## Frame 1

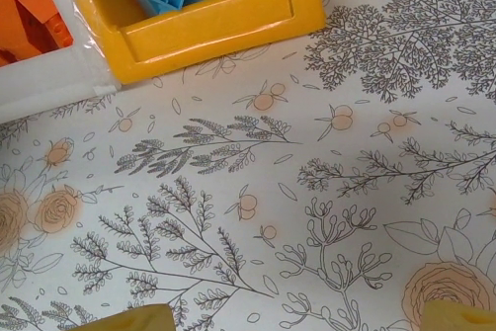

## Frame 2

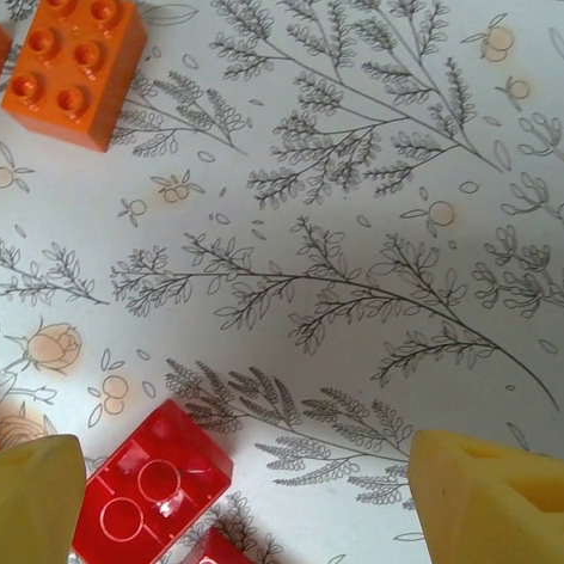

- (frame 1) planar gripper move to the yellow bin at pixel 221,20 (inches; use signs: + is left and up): [1.5, 2.3]
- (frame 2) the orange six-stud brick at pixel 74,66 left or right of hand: left
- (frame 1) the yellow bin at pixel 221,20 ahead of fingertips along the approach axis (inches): 5.7
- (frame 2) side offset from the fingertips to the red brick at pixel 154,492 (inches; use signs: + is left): 1.1
